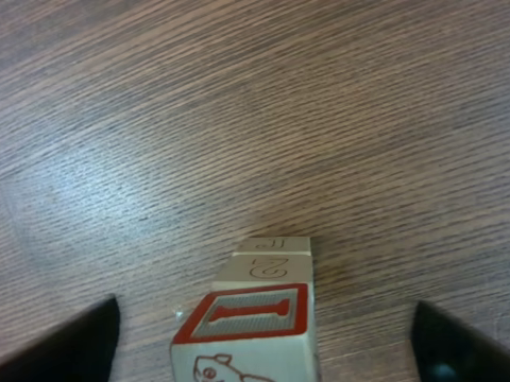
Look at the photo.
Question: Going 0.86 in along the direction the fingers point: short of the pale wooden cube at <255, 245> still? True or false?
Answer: True.

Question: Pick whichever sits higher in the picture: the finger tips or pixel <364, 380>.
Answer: The finger tips.

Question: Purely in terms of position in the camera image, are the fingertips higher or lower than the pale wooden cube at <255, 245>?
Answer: Lower.

